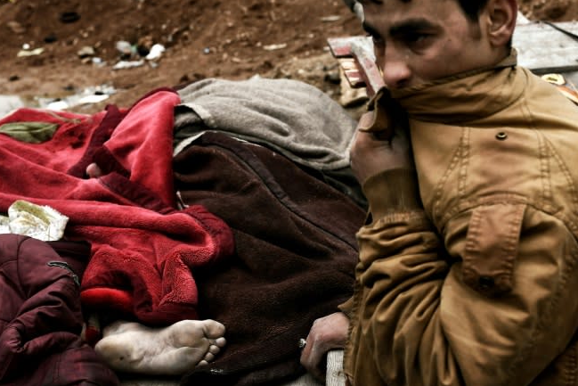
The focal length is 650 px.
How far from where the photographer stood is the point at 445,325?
1204 millimetres

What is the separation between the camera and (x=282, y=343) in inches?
87.0

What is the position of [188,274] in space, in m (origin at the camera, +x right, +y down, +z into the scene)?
(-0.37, 0.30, 2.40)

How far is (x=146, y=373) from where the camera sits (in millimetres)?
2198

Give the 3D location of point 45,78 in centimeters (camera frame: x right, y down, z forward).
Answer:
(-296, -140, 791)

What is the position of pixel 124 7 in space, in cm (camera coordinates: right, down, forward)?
(-244, -274, 962)

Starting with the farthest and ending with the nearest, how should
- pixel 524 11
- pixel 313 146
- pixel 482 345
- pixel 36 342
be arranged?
1. pixel 524 11
2. pixel 313 146
3. pixel 36 342
4. pixel 482 345

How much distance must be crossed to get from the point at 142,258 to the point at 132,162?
726mm

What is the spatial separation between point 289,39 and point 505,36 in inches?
271

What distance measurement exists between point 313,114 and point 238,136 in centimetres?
60

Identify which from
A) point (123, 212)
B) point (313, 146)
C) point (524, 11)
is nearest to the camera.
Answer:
point (123, 212)

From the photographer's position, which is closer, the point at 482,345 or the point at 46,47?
the point at 482,345

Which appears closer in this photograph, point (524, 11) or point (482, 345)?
point (482, 345)

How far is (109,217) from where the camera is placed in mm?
2666

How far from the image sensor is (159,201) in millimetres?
2823

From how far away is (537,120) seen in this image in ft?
4.15

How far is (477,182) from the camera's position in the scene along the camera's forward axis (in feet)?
3.92

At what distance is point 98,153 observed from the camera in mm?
3084

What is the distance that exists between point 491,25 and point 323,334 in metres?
1.05

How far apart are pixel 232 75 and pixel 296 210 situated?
4.57 meters

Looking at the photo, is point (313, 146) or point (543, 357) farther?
point (313, 146)

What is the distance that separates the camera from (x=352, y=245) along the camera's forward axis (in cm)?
264

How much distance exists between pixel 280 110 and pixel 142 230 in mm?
1131
